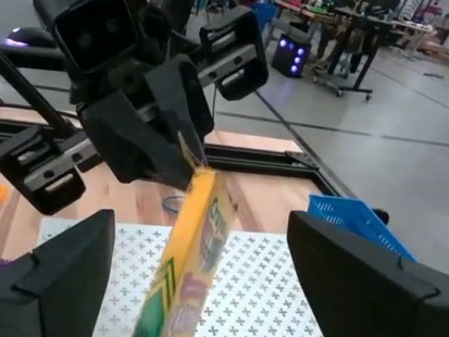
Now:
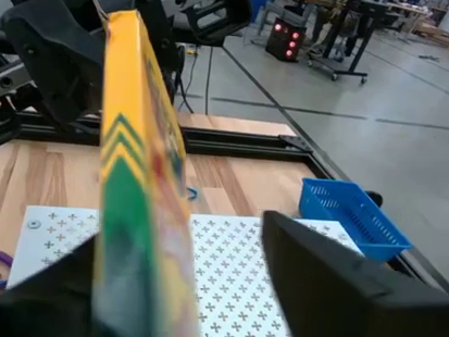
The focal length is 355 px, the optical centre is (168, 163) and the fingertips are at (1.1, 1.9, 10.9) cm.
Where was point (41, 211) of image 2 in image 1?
[58, 223]
